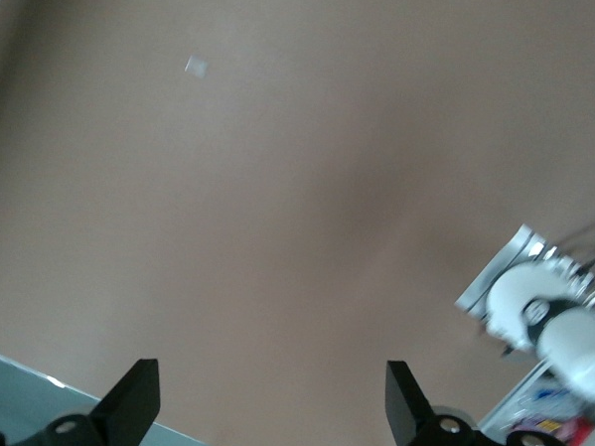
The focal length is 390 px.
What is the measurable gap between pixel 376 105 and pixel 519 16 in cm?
26.0

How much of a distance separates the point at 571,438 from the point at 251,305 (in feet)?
2.291

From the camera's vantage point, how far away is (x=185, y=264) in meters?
0.713

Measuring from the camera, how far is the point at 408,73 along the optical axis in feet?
2.049

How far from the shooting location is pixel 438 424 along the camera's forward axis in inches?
4.11

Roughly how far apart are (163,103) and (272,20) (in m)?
0.216

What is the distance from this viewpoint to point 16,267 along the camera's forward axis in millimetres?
696

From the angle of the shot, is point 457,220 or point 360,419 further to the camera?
point 360,419

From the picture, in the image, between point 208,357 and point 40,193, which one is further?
point 208,357

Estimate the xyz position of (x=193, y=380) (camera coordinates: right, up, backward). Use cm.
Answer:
(-21.7, -32.9, -79.8)

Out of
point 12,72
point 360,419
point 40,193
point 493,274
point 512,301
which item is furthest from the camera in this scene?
point 360,419

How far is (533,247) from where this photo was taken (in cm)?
73.2

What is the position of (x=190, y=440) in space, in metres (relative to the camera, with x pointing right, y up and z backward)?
(-0.236, -0.478, -0.841)

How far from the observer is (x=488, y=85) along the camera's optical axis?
25.16 inches

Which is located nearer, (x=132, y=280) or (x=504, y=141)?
(x=504, y=141)

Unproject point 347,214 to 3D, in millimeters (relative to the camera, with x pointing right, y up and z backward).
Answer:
(90, 16, -697)

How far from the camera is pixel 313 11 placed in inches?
23.11

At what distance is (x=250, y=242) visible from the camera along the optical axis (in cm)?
70.6

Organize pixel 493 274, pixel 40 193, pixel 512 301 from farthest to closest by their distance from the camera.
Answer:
pixel 493 274 > pixel 512 301 > pixel 40 193

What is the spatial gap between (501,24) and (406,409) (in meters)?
0.681

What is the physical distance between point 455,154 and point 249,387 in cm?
61.9

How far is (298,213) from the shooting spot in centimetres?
69.2

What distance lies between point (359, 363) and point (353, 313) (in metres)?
0.123
